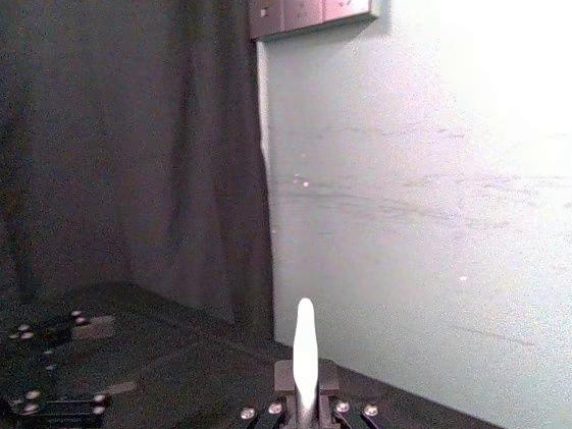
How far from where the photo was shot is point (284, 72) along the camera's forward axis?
82.3 cm

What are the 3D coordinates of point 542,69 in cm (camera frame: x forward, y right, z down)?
(56.8, 35.8, -20.2)

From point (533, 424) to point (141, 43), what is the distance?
0.936m

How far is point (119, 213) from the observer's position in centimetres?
77.1

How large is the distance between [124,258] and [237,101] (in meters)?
0.393

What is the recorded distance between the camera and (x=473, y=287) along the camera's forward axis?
67.0 cm

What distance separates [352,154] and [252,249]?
296mm

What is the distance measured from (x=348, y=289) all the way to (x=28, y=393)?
63.0cm

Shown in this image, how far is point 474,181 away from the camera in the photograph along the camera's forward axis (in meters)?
0.644

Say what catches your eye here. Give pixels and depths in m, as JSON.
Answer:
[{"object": "handle", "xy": [303, 351], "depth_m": 0.150}, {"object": "dark curtain", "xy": [103, 129], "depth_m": 0.722}]

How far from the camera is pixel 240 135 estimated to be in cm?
83.7

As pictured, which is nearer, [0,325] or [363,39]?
[0,325]

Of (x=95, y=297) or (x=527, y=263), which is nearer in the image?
(x=527, y=263)

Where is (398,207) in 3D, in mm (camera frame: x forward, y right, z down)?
(727, 201, -13)

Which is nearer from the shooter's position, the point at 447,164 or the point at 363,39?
the point at 447,164

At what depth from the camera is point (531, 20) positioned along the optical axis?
1.857 feet

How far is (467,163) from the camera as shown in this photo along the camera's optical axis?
0.646 meters

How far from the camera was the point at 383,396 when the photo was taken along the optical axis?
16.81 inches
